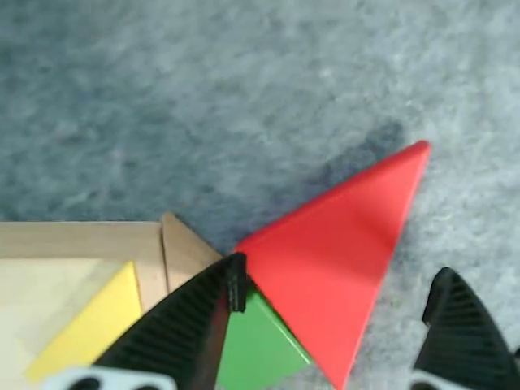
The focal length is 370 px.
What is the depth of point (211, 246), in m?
0.126
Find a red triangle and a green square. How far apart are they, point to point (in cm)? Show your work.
Red triangle: pixel (318, 262), depth ≈ 11.3 cm
Green square: pixel (262, 353), depth ≈ 13.1 cm
Offset in the image plane ≈ 4.0 cm
Depth offset = 13.1 − 11.3 = 1.8 cm
Straight-line distance = √(offset in the image plane² + depth offset²) = √(4.0² + 1.8²) = 4.4 cm
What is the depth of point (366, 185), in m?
0.102
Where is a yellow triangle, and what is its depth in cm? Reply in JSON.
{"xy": [112, 310], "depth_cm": 12.6}
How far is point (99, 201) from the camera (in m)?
0.122
